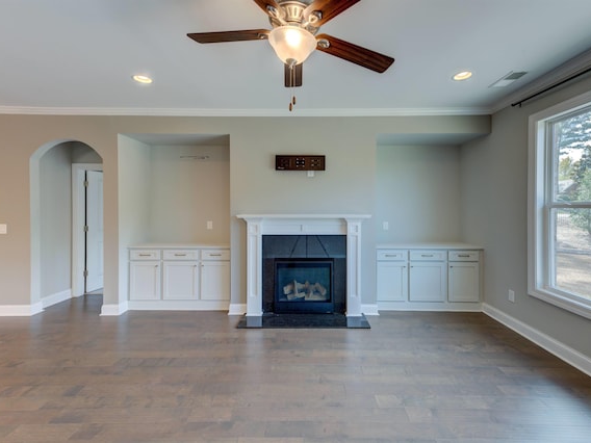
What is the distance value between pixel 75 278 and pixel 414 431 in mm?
5151

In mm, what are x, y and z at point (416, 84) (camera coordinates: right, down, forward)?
(1239, -1395, 3016)

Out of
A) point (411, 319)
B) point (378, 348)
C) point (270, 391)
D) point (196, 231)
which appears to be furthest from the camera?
point (196, 231)

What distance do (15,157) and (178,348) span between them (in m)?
3.31

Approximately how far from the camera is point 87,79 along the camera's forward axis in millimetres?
2999

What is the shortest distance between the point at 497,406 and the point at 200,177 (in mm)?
4280

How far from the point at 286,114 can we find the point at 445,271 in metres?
2.98

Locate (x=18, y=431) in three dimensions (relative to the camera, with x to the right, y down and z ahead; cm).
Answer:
(-171, 129, 190)

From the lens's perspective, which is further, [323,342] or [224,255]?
[224,255]

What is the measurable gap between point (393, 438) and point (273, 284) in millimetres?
2354

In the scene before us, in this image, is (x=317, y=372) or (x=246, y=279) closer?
(x=317, y=372)

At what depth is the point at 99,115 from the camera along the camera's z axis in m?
3.91

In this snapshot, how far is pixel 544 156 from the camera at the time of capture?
2.94 metres

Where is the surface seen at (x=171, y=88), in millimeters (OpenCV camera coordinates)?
(-1306, -1397, 3199)

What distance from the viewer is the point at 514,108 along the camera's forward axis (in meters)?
3.30

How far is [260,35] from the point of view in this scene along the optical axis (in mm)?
1711

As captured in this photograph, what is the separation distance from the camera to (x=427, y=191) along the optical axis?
4.46 meters

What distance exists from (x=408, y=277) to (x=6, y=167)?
5.39m

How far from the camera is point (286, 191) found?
3957mm

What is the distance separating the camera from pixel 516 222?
3.27 m

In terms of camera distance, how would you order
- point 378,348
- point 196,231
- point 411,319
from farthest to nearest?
point 196,231, point 411,319, point 378,348

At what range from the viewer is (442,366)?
2.57 metres

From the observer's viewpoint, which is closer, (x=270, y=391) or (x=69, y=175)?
(x=270, y=391)
